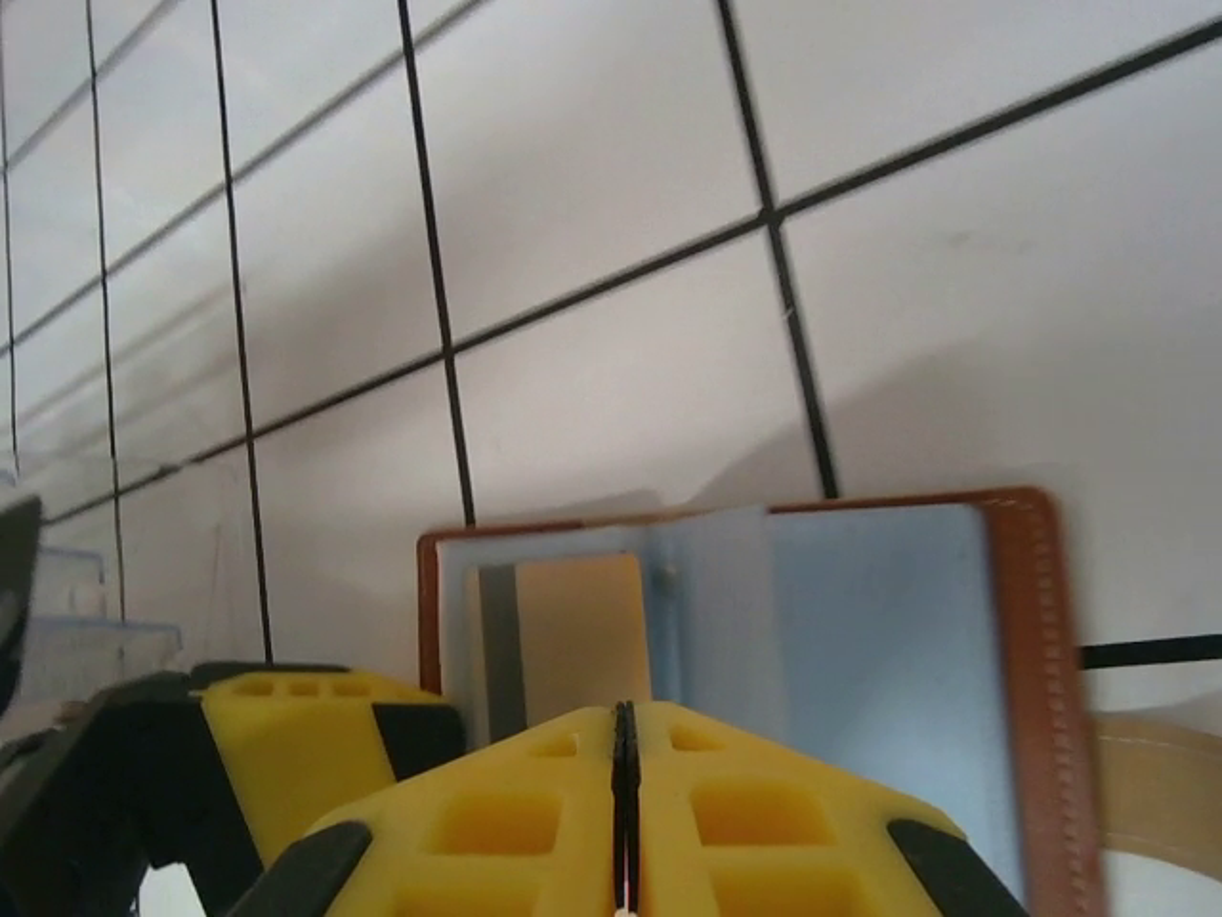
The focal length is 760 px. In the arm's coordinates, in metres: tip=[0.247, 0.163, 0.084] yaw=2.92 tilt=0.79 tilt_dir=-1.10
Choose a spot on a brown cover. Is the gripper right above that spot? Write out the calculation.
Brown cover: at (1051, 736)
Spot straight below the gripper: (807, 672)
Gap right in the picture ~ 0.041 m
Gap up in the picture ~ -0.009 m
Picture right, in the arm's axes = (cos(yaw), sin(yaw)) = (cos(2.92), sin(2.92)) = (-0.976, 0.220)
Picture up, in the arm's axes = (-sin(yaw), cos(yaw)) = (-0.220, -0.976)
Move = gap right * picture right + gap up * picture up = 0.041 * (-0.976, 0.220) + (-0.009) * (-0.220, -0.976) = (-0.038, 0.018) m
New position = tip + move = (0.247, 0.163) + (-0.038, 0.018) = (0.209, 0.181) m
Length of the move = sqrt((-0.038)**2 + 0.018**2) = 0.042 m
Lined up (within 0.02 m)? 0.042 >= 0.02, so no
